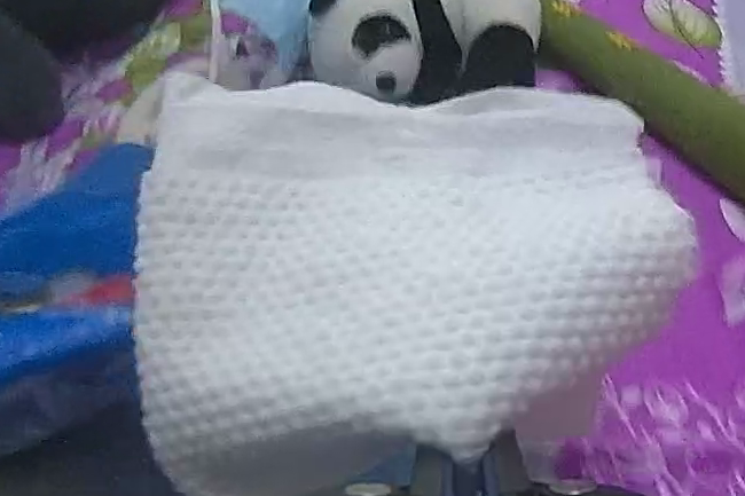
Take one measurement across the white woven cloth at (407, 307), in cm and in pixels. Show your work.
Actual size ≈ 9.3 cm
Opposite edges: (135, 299), (669, 316)
Apparent size = √((669 − 135)² + (316 − 299)²) = 534 px
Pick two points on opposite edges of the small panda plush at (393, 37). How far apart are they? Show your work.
Actual size ≈ 10.3 cm
Opposite edges: (305, 42), (544, 29)
Apparent size = √((544 − 305)² + (42 − 29)²) = 239 px
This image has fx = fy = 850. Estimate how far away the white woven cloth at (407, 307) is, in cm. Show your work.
Distance = focal length × actual size ÷ apparent size = 850 × 9.3 ÷ 534 = 14.8 cm
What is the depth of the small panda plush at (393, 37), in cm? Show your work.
Distance = focal length × actual size ÷ apparent size = 850 × 10.3 ÷ 239 = 36.6 cm
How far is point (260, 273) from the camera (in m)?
0.145
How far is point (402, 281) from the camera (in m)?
0.138
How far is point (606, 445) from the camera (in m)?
0.237
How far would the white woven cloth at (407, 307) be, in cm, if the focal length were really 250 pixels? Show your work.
Distance = focal length × actual size ÷ apparent size = 250 × 9.3 ÷ 534 = 4.4 cm
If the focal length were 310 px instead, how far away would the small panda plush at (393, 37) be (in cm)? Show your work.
Distance = focal length × actual size ÷ apparent size = 310 × 10.3 ÷ 239 = 13.4 cm
